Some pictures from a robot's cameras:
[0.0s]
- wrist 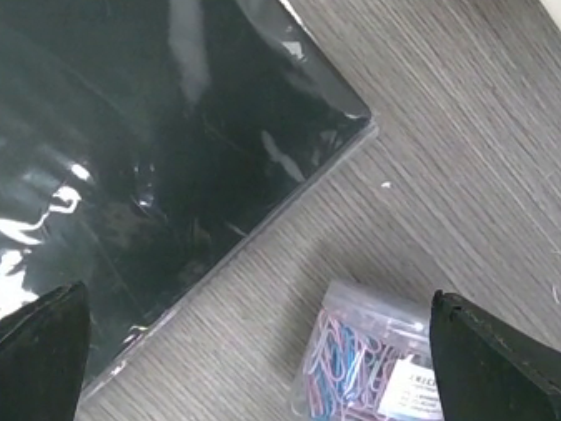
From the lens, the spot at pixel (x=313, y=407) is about 24.3 centimetres away.
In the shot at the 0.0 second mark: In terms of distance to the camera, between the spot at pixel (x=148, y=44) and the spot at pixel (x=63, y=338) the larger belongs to the spot at pixel (x=148, y=44).
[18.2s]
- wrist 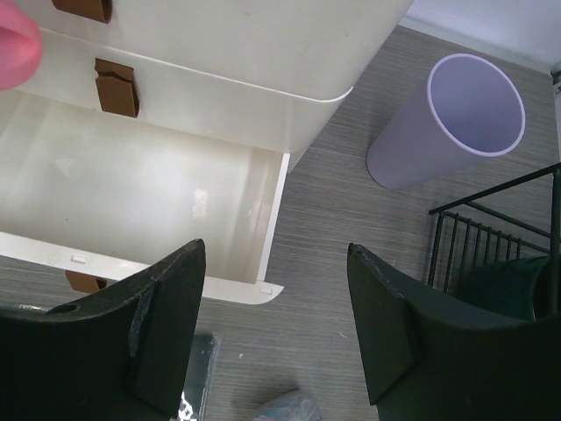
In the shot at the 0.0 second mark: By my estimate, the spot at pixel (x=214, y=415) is 27.4 centimetres from the camera.
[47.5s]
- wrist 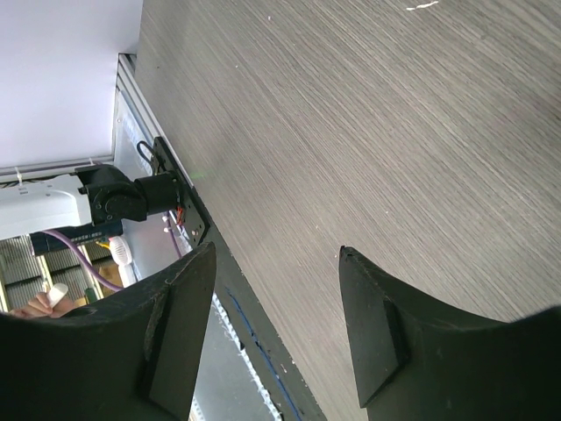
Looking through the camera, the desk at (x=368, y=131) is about 27.5 centimetres away.
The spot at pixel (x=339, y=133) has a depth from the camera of 29.9 centimetres.
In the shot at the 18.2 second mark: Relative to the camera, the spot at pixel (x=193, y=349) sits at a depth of 28.5 centimetres.
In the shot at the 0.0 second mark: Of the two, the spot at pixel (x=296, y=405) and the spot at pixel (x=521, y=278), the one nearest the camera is the spot at pixel (x=296, y=405).
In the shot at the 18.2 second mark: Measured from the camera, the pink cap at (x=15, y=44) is 12.8 centimetres away.
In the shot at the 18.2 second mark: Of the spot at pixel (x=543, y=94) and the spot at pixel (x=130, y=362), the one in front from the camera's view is the spot at pixel (x=130, y=362).
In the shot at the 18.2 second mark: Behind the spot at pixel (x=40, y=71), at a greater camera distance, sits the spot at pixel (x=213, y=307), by 9.4 centimetres.
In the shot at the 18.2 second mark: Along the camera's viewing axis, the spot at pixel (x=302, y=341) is 31.1 centimetres out.
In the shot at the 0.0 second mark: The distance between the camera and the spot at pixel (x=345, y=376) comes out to 23.6 centimetres.
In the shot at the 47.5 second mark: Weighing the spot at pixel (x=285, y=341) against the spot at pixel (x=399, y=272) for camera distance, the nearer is the spot at pixel (x=399, y=272).
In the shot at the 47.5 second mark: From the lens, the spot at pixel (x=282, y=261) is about 40.6 centimetres away.
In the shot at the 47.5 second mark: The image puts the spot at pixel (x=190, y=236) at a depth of 58.0 centimetres.
